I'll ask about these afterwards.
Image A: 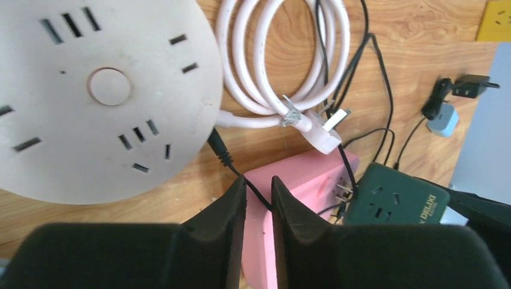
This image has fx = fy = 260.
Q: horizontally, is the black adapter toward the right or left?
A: right
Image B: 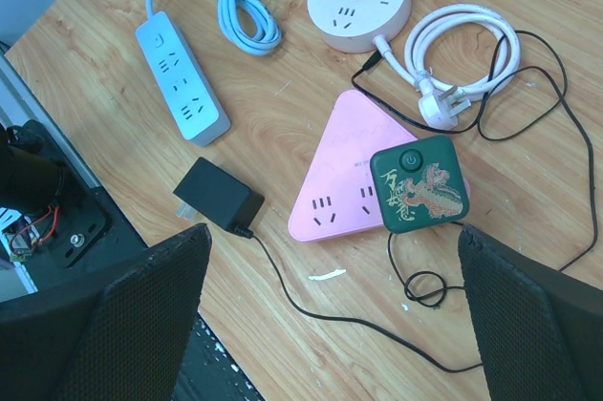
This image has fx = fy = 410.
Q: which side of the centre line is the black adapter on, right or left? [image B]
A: left
